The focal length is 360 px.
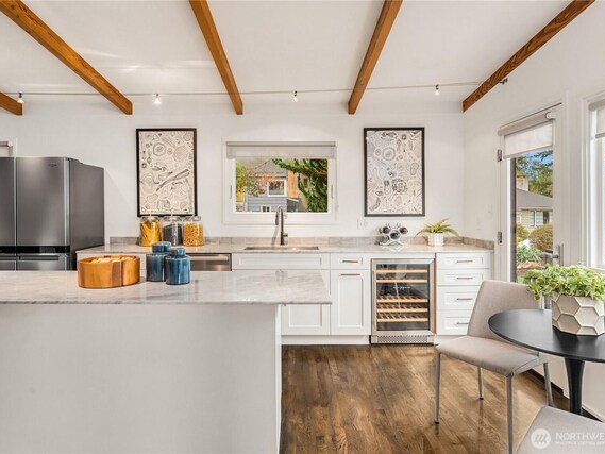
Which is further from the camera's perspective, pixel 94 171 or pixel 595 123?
pixel 94 171

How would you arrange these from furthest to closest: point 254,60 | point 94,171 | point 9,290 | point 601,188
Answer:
point 94,171
point 254,60
point 601,188
point 9,290

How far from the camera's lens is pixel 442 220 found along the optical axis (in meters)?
3.90

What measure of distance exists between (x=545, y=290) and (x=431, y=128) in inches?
108

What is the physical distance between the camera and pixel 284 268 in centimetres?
339

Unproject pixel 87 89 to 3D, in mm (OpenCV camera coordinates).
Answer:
(-2139, -1365, 3485)

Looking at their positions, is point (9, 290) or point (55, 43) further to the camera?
point (55, 43)

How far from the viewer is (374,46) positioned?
8.52 feet

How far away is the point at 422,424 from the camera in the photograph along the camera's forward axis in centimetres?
213

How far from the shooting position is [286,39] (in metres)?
2.68

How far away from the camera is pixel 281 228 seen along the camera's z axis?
3.90 meters

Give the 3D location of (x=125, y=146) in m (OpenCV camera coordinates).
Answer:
(-1.96, -0.90, 3.90)

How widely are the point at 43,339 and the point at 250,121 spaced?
296cm

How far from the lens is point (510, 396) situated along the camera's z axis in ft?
6.00

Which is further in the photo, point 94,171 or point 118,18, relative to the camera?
point 94,171

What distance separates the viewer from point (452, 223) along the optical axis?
401cm

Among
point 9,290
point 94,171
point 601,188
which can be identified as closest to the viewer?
point 9,290

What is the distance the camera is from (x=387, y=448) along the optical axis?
1.91m

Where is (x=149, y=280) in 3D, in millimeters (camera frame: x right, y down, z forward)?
(-754, 261, 1735)

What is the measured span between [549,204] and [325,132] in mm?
2190

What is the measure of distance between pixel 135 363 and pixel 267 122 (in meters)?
2.97

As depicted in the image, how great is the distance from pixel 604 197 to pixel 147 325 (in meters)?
2.65

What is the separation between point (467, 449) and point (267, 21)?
2.85 metres
